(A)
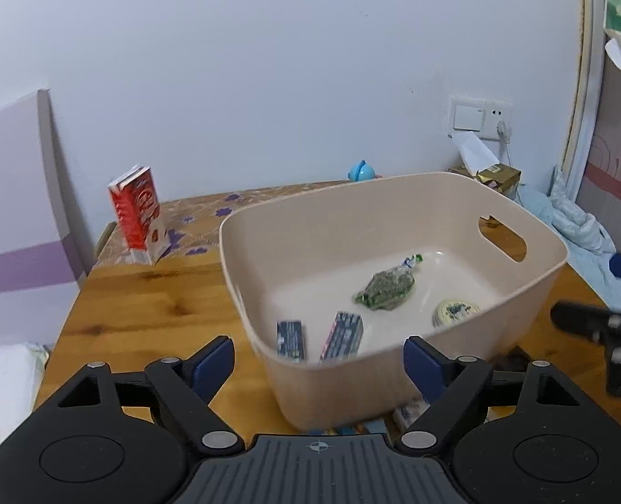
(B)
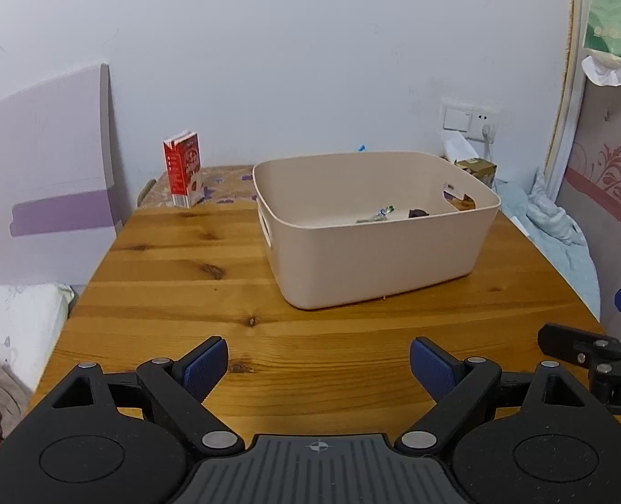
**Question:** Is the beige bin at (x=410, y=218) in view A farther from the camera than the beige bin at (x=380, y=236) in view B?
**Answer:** yes

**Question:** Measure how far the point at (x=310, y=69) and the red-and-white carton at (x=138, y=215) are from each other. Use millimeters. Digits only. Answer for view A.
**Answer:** 380

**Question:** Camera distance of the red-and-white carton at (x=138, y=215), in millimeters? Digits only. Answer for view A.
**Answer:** 416

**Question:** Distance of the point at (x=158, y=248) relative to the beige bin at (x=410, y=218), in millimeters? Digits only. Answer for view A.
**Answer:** 360

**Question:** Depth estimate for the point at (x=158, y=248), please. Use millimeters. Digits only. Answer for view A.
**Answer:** 472

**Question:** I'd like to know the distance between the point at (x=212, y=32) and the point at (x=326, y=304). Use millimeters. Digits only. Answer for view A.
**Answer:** 485

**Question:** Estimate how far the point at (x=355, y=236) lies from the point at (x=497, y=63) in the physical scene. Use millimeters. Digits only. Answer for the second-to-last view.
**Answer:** 540

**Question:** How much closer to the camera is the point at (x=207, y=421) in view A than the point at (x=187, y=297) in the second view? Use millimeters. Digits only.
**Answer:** 341

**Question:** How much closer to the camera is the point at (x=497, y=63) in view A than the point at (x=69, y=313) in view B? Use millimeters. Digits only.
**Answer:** 215

